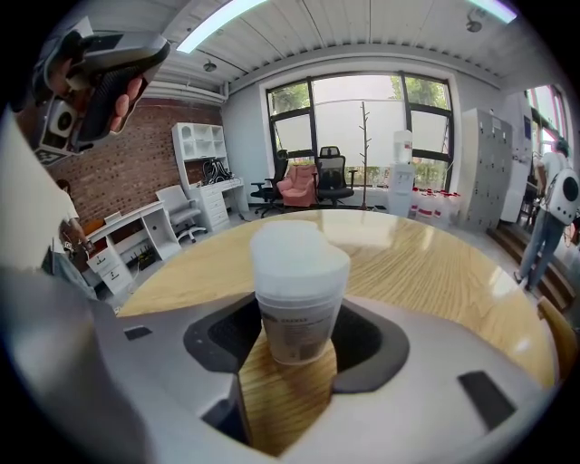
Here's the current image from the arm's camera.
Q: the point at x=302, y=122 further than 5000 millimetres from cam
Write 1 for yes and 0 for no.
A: 0
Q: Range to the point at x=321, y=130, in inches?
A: Maybe 89.0 inches.
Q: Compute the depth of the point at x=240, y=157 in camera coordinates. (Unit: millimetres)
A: The depth is 2758 millimetres.
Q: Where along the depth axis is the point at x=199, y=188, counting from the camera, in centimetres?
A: The camera is 182.3 centimetres from the point at x=199, y=188.
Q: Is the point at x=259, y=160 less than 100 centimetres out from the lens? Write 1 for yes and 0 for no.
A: 0
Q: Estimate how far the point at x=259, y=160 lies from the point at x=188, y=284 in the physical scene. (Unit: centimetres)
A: Straight line: 294.8 centimetres.
